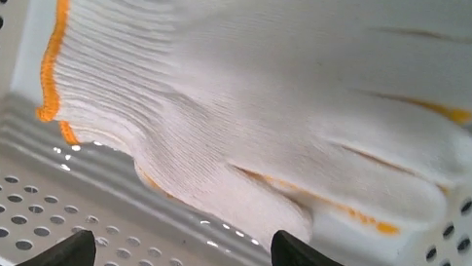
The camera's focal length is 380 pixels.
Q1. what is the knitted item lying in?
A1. a pale container

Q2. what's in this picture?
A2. a white knitted glove with orange edging lies in a pale container with holes in its sides, with dark gripper tips at the bottom edge.

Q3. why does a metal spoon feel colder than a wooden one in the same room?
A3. metal carries heat away from your hand faster than wood does.

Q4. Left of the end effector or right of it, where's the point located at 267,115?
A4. Right.

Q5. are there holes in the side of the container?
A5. yes, the side has rows of small holes.

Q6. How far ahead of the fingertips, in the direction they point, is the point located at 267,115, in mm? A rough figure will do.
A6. ~79 mm.

